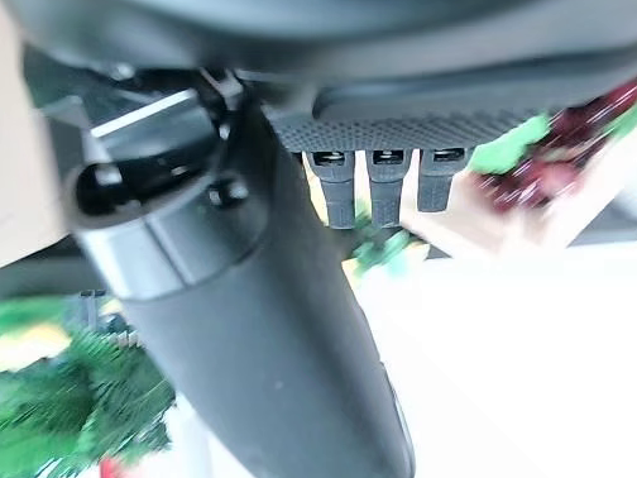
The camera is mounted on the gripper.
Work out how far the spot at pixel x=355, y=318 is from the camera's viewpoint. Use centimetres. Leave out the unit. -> 7.8
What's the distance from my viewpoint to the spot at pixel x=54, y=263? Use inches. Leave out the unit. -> 7.5
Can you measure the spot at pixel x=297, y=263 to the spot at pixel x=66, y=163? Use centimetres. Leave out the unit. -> 13.8
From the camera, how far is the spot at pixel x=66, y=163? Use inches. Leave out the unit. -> 6.2
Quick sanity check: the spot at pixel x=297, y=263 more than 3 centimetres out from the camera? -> Yes
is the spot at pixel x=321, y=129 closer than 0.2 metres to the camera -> Yes
